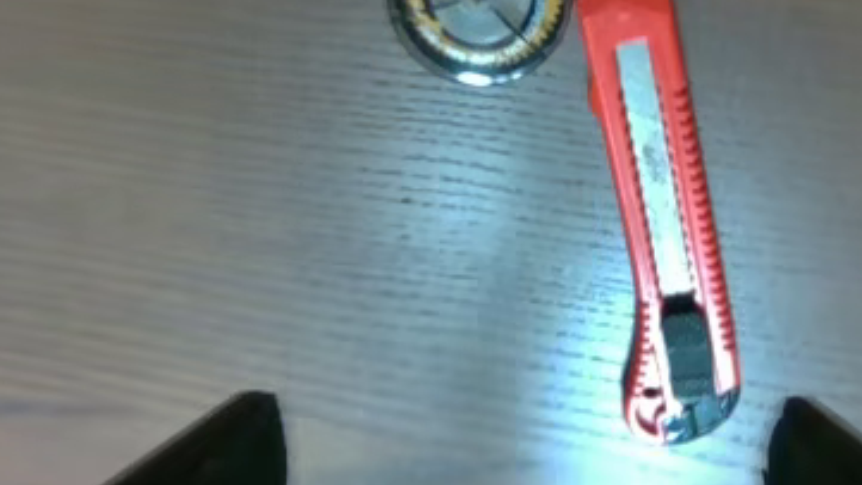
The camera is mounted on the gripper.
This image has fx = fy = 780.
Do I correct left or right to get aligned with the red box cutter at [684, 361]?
Right

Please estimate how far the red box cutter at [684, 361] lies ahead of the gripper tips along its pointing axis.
~10.7 centimeters

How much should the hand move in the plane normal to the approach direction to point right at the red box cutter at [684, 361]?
Right 4.8 centimeters, down 8.0 centimeters

